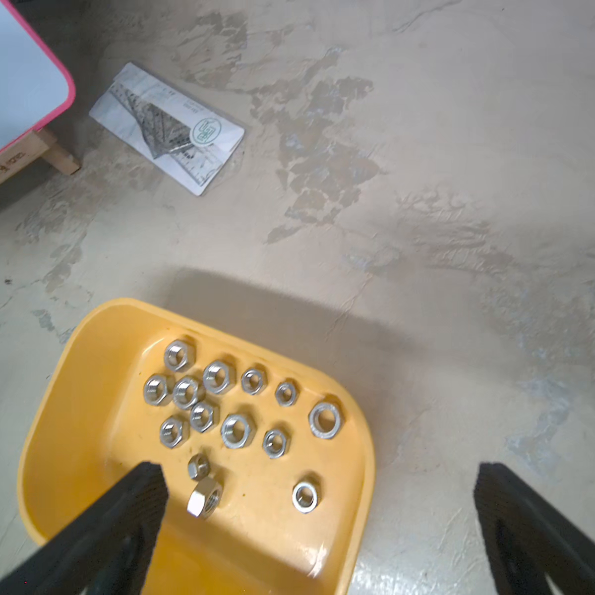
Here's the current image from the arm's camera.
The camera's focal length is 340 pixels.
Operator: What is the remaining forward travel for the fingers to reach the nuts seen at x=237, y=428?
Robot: 0.138 meters.
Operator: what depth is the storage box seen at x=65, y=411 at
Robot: 0.270 meters.
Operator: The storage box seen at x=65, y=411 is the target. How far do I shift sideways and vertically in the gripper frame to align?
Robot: 0.207 meters left, 0.111 meters down.
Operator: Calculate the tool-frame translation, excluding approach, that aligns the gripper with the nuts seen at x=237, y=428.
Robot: 0.069 meters left, 0.127 meters down.
